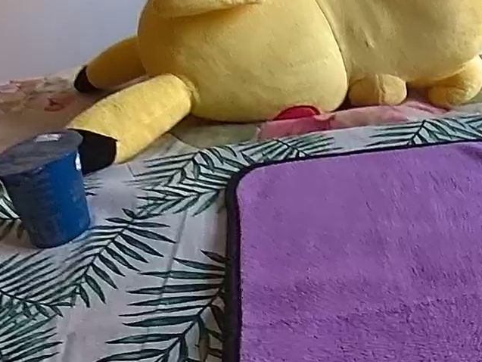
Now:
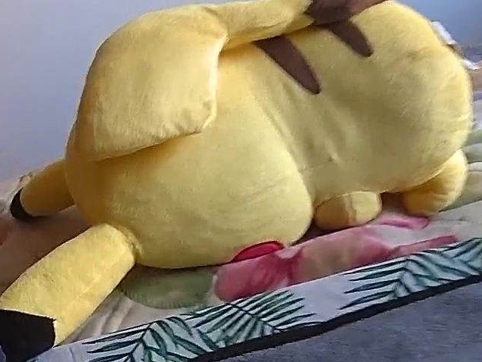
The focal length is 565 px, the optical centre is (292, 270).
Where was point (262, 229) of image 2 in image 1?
[303, 93]
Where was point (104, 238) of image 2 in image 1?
[168, 83]
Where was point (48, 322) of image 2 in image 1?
[112, 141]
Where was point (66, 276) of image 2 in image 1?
[133, 107]
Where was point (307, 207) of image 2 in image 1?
[344, 81]
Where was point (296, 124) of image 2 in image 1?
[340, 12]
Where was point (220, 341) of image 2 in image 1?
[261, 160]
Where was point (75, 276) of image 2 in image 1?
[140, 108]
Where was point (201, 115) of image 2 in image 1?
out of view
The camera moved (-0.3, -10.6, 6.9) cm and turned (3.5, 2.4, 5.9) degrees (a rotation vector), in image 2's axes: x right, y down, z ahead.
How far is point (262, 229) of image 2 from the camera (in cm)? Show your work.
Same point in image 1: (303, 93)
Lens distortion: too large to triangulate
Depth by eye ≈ 48.0 cm
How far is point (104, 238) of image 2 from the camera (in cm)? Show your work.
Same point in image 1: (168, 83)
Lens distortion: too large to triangulate
Depth by eye ≈ 44.2 cm
